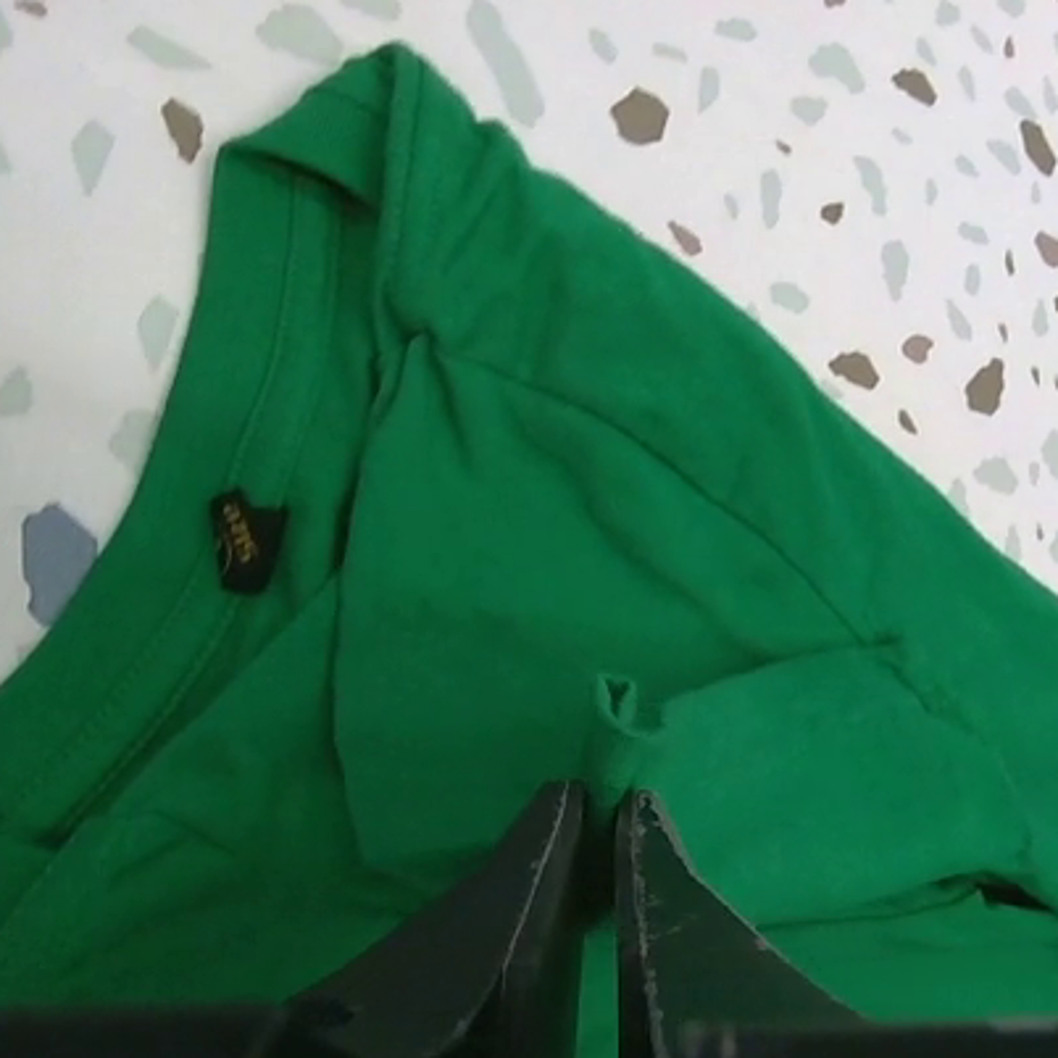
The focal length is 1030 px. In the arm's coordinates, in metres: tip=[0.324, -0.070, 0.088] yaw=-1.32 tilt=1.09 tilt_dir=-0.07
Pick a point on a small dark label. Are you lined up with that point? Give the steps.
Small dark label: at (240, 535)
Where the gripper would land if lowered straight down: (444, 808)
Error right in the image ~ -0.040 m
Error up in the image ~ 0.050 m
Image right, in the arm's axes = (cos(yaw), sin(yaw)) = (cos(-1.32), sin(-1.32)) = (0.248, -0.969)
Image up, in the arm's axes = (-sin(yaw), cos(yaw)) = (0.969, 0.248)
Move = error right * image right + error up * image up = -0.040 * (0.248, -0.969) + 0.050 * (0.969, 0.248) = (0.039, 0.051) m
Target = tip + move = (0.324, -0.070) + (0.039, 0.051) = (0.363, -0.019) m
Length of the move = sqrt(0.039**2 + 0.051**2) = 0.064 m
Lined up (within 0.02 m)? 0.064 >= 0.02, so no
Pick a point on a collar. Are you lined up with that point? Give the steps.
Collar: at (167, 527)
Where the gripper would land if lowered straight down: (444, 808)
Error right in the image ~ -0.052 m
Error up in the image ~ 0.052 m
Image right, in the arm's axes = (cos(yaw), sin(yaw)) = (cos(-1.32), sin(-1.32)) = (0.248, -0.969)
Image up, in the arm's axes = (-sin(yaw), cos(yaw)) = (0.969, 0.248)
Move = error right * image right + error up * image up = -0.052 * (0.248, -0.969) + 0.052 * (0.969, 0.248) = (0.037, 0.063) m
Target = tip + move = (0.324, -0.070) + (0.037, 0.063) = (0.361, -0.007) m
Length of the move = sqrt(0.037**2 + 0.063**2) = 0.073 m
Lined up (within 0.02 m)? 0.073 >= 0.02, so no
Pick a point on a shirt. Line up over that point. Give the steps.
Shirt: at (588, 475)
Where the gripper would land if lowered straight down: (444, 808)
Error right in the image ~ 0.031 m
Error up in the image ~ 0.074 m
Image right, in the arm's axes = (cos(yaw), sin(yaw)) = (cos(-1.32), sin(-1.32)) = (0.248, -0.969)
Image up, in the arm's axes = (-sin(yaw), cos(yaw)) = (0.969, 0.248)
Move = error right * image right + error up * image up = 0.031 * (0.248, -0.969) + 0.074 * (0.969, 0.248) = (0.079, -0.012) m
Target = tip + move = (0.324, -0.070) + (0.079, -0.012) = (0.403, -0.082) m
Length of the move = sqrt(0.079**2 + (-0.012)**2) = 0.080 m
Lined up to begin with (within 0.02 m)? 0.080 >= 0.02, so no
